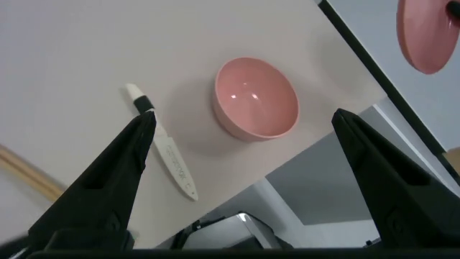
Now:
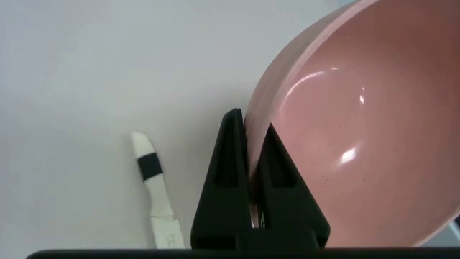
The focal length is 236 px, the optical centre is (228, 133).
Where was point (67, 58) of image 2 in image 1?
[146, 67]
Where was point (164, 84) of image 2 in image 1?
[200, 76]
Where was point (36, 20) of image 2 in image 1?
[127, 50]
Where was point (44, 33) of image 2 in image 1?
[132, 56]
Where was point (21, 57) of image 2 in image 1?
[124, 69]
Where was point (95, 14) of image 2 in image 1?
[156, 43]
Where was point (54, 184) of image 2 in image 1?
hidden
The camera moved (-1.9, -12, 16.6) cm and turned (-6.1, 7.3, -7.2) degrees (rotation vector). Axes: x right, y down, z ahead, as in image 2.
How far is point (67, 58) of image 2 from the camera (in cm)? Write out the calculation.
Same point in image 1: (146, 67)
Lens distortion: small
Corrected for the turn = (146, 67) rotated by (6.1, -7.3, 7.2) degrees = (118, 22)
Shift in x = 118 − 67 = 51 px
Pixels from centre = 118 − 228 = -110 px
Depth = (focal length × move right − pixels from centre × move ahead) / shift = (236 × (-1.9) − (-110) × 16.6) / 51 = (-448.4 − (-1826)) / 51 = 1377.6 / 51 = 27.0 cm
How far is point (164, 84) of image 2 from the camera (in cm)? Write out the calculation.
Same point in image 1: (200, 76)
Lens distortion: small
Corrected for the turn = (200, 76) rotated by (6.1, -7.3, 7.2) degrees = (177, 42)
Shift in y = 42 − 84 = -42 px
Pixels from centre = 42 − 133 = -91 px
Depth = (focal length × move down − pixels from centre × move ahead) / shift = (236 × (-12) − (-91) × 16.6) / (-42) = (-2832 − (-1510.6)) / (-42) = -1321.4 / (-42) = 31.5 cm
